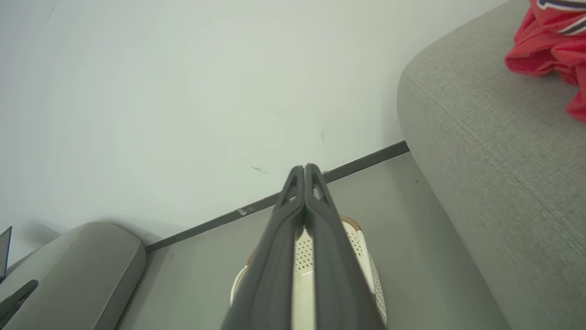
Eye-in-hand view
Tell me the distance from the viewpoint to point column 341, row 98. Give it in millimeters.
Around 598 mm.

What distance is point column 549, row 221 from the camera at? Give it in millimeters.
Around 162 mm.

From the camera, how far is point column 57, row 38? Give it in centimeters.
Around 51.0 cm.

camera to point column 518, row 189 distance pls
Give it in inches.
Around 7.4 in.

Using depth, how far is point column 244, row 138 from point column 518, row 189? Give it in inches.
Around 24.6 in.

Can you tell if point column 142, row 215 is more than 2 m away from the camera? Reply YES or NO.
NO.

